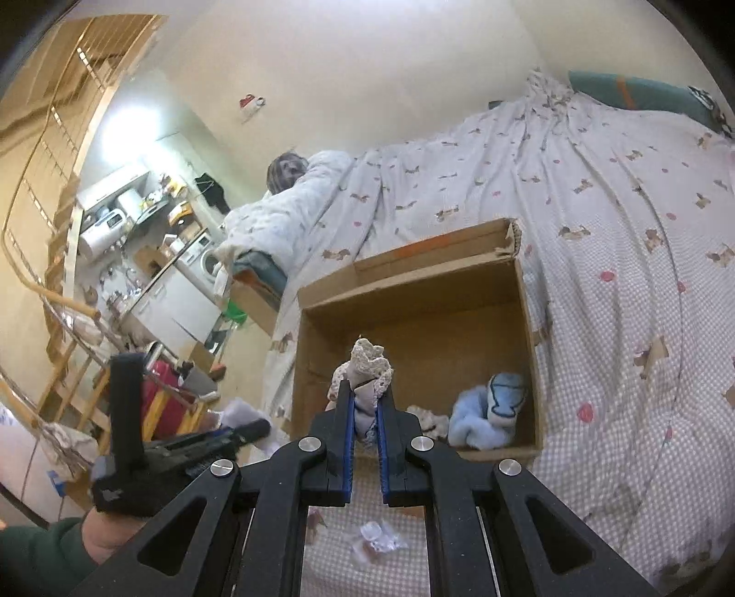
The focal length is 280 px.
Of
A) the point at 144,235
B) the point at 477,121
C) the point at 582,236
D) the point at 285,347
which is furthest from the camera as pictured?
the point at 144,235

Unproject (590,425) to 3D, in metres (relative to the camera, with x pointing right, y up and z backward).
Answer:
(0.234, -0.112, -0.209)

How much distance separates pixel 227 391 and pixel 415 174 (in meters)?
1.706

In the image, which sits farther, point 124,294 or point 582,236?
point 124,294

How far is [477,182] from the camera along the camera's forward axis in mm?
714

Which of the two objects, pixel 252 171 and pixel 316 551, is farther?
pixel 252 171

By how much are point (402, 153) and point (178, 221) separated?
2764 millimetres

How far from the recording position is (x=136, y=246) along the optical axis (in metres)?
2.314

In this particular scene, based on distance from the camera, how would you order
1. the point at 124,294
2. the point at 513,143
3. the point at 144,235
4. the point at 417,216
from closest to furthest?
the point at 417,216 < the point at 513,143 < the point at 124,294 < the point at 144,235

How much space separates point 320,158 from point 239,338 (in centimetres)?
154.6

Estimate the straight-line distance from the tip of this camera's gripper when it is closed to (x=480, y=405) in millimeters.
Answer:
195

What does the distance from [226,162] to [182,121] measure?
91.4 cm

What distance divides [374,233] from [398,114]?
109.8cm

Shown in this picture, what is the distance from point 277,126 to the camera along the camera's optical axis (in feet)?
4.714

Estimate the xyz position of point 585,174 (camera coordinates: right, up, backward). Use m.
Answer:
(0.536, 0.353, -0.466)

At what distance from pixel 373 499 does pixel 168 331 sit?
103.40 inches

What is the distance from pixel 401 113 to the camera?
1.334m

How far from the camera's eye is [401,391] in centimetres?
37.3

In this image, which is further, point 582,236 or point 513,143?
point 513,143

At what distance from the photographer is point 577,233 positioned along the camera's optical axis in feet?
1.215

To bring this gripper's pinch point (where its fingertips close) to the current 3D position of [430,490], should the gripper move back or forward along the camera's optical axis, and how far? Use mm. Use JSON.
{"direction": "back", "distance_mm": 67}

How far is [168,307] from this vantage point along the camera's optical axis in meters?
2.219

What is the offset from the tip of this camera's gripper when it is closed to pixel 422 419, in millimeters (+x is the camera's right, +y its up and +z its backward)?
(69, -88, -197)

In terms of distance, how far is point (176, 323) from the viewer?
2262mm

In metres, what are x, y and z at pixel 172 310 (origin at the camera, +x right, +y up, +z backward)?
(-1.851, 0.075, -2.252)

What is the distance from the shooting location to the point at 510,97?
43.34 inches

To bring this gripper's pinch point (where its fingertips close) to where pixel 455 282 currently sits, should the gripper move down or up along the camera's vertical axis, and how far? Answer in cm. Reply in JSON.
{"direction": "up", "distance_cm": 7.6}
